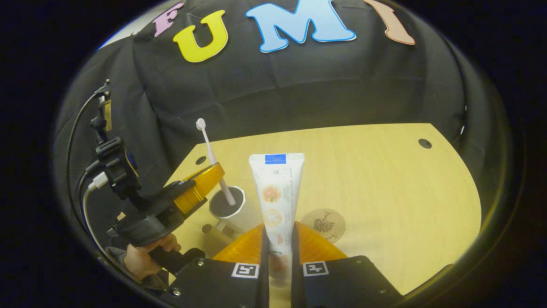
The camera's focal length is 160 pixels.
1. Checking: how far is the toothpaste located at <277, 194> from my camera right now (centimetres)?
It's roughly 9.6 centimetres from the lens.
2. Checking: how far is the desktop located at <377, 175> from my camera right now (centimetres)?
It's roughly 29.7 centimetres from the lens.
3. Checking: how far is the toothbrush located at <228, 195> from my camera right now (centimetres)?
It's roughly 23.9 centimetres from the lens.
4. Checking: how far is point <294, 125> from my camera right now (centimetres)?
It's roughly 59.6 centimetres from the lens.
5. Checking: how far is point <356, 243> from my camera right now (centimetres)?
It's roughly 18.5 centimetres from the lens.
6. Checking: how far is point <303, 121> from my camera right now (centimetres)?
It's roughly 57.5 centimetres from the lens.
